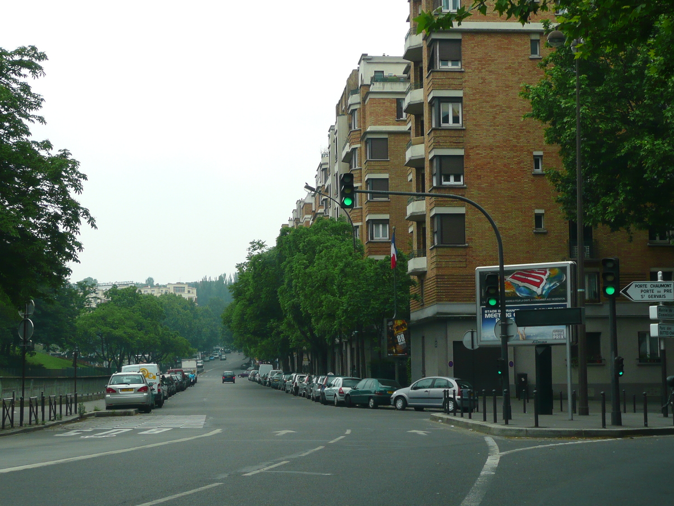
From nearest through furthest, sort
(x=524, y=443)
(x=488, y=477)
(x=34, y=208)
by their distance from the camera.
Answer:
(x=488, y=477) < (x=524, y=443) < (x=34, y=208)

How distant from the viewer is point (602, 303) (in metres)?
45.7

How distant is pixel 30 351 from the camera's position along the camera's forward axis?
72.9 metres

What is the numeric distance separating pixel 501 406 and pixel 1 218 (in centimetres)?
2210

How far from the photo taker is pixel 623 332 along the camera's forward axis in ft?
148

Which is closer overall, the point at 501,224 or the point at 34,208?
the point at 34,208

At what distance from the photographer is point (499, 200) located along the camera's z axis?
152 ft

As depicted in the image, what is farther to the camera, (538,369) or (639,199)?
(639,199)

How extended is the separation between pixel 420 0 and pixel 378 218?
18598 mm

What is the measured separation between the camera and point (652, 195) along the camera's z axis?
3263 cm

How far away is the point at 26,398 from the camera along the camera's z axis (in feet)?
161

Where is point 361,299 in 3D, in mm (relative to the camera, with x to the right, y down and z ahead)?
(1364, 2558, 49567)

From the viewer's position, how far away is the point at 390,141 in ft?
220

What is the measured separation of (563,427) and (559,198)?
1715 centimetres

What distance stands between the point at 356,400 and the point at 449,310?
7247 mm

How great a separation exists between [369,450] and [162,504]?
767cm

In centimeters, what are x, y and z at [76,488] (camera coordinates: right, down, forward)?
(-314, 284, 1097)

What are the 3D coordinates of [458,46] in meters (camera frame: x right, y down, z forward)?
(6.25, -10.62, 46.93)

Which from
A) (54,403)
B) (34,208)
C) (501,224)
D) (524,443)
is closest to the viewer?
(524,443)

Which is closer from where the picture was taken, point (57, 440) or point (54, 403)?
point (57, 440)

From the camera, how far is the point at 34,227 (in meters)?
24.5

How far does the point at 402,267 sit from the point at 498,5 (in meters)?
39.4

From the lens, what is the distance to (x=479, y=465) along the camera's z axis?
13.7m
